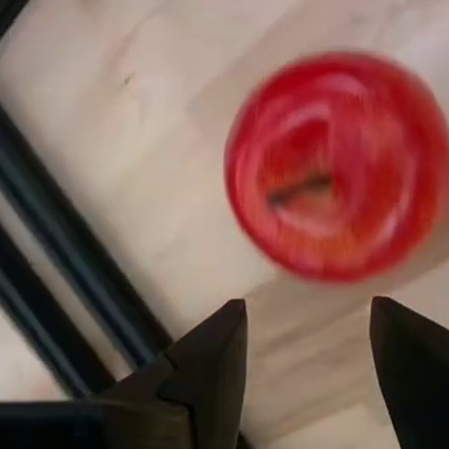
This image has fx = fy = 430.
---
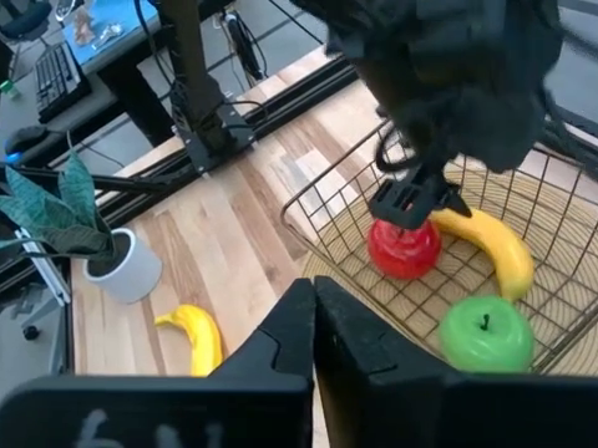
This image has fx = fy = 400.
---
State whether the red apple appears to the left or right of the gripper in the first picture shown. right
